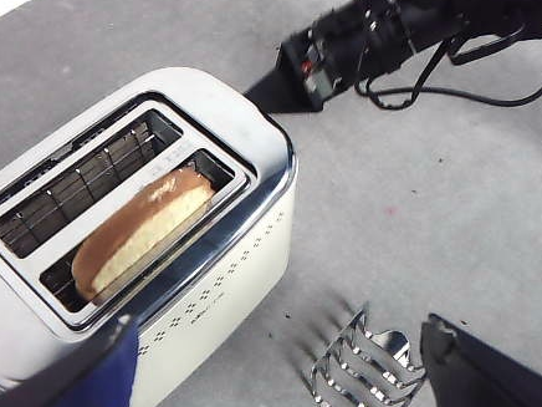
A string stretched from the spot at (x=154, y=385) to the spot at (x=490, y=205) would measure 381 millimeters.
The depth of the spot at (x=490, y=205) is 588 millimeters.
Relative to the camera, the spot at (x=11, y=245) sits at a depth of 391 millimeters.
